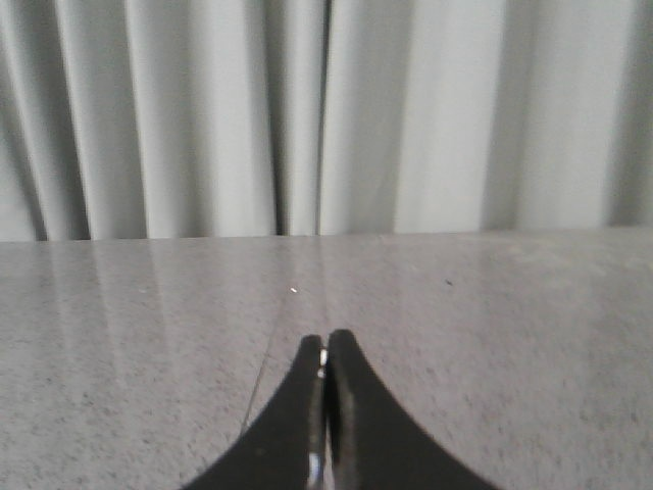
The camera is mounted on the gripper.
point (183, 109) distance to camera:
700 mm
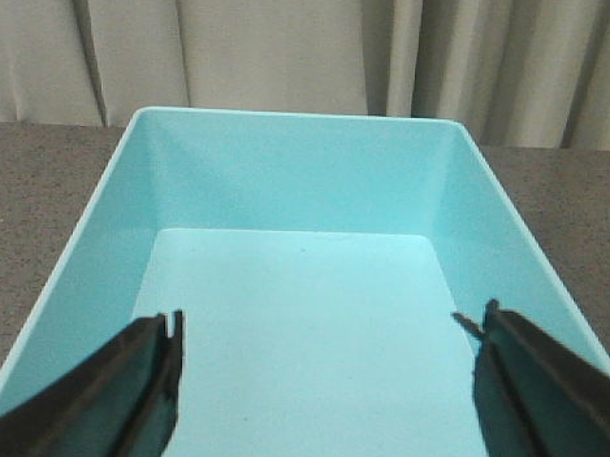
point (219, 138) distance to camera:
470 mm
